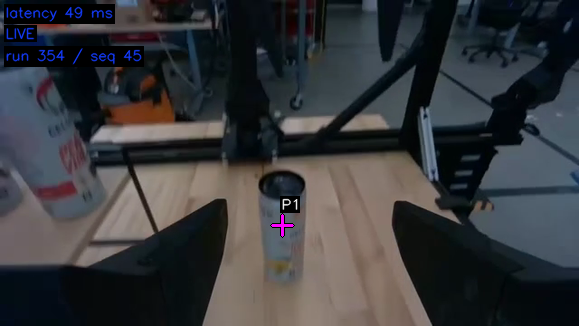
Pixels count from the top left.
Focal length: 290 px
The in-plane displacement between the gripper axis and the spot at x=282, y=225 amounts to 2 cm to the left and 12 cm down.
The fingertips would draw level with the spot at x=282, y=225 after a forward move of 20 cm.
